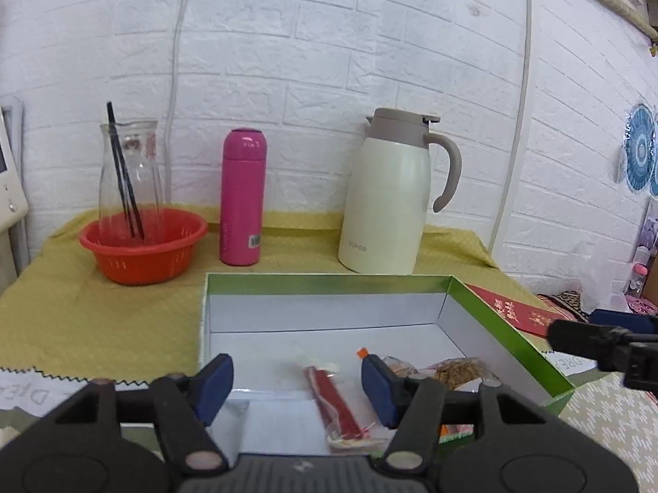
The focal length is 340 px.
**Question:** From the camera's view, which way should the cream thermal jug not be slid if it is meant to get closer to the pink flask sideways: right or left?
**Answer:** right

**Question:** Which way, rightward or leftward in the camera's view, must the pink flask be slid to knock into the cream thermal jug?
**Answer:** rightward

